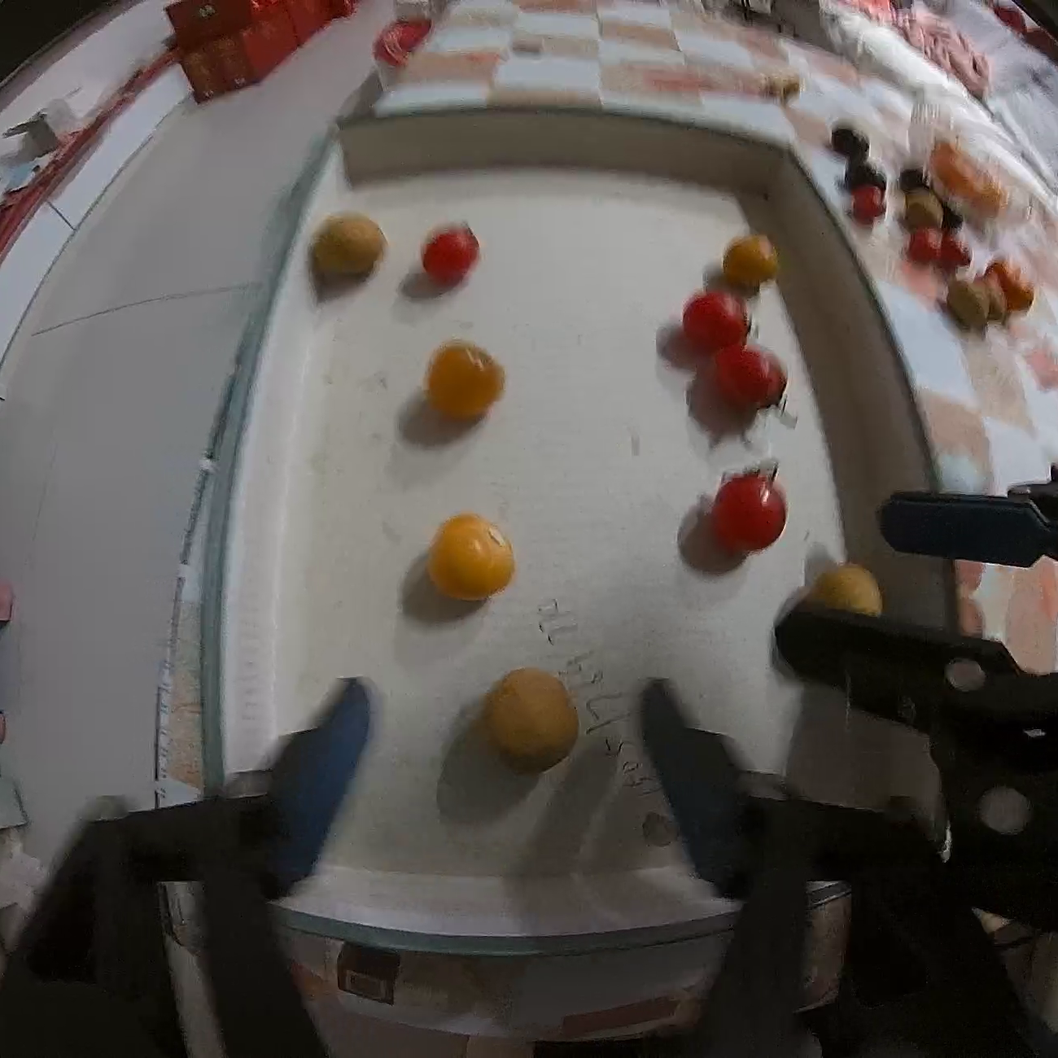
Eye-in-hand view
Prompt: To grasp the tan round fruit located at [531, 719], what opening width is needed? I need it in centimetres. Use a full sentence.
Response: Measured across, the tan round fruit located at [531, 719] comes to 2.3 centimetres.

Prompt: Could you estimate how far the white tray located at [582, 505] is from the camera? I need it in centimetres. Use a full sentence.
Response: The white tray located at [582, 505] lies at roughly 14.4 centimetres from the camera.

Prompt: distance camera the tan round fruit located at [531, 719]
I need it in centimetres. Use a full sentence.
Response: The z-distance from the camera to the tan round fruit located at [531, 719] is 11.1 centimetres.

